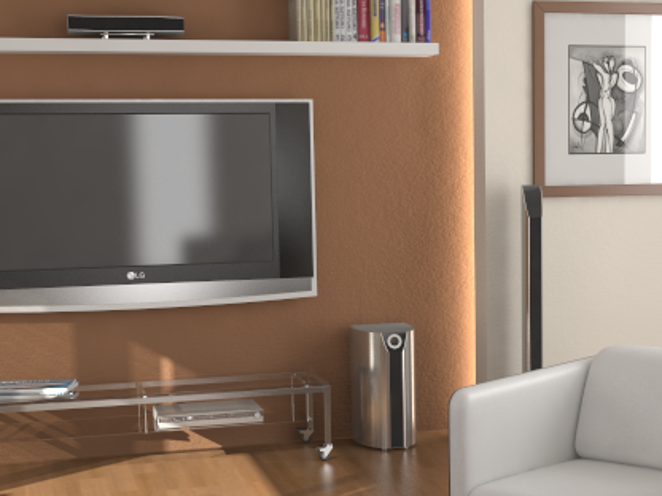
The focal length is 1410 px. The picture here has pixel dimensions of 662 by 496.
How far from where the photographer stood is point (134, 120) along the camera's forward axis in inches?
243

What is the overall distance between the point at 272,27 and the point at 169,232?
3.35 ft

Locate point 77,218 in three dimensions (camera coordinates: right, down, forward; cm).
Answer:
(-107, -12, 614)

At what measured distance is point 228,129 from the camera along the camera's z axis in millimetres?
6252

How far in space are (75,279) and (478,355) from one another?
1845 mm

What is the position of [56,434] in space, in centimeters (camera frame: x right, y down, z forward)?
(-112, 77, 593)

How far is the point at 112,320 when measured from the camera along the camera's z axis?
630 cm

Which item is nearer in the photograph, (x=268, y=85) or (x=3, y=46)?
(x=3, y=46)

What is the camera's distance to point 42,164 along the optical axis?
6.10 meters

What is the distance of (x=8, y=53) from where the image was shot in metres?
6.13

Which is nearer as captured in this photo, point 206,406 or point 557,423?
point 557,423

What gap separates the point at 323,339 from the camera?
6506 mm

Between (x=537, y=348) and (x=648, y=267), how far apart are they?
759mm

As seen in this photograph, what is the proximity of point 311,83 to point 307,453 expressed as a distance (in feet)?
5.43

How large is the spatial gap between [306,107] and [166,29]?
69cm

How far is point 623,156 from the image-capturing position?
21.3ft

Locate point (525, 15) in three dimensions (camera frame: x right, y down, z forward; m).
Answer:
(0.88, -1.05, 6.34)

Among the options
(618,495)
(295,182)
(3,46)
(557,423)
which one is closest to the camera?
(618,495)

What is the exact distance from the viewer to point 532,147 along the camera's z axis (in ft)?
21.0

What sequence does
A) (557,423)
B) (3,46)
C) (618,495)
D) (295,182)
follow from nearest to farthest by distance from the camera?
(618,495), (557,423), (3,46), (295,182)

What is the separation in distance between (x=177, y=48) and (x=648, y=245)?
91.9 inches

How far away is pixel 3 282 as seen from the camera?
20.0ft
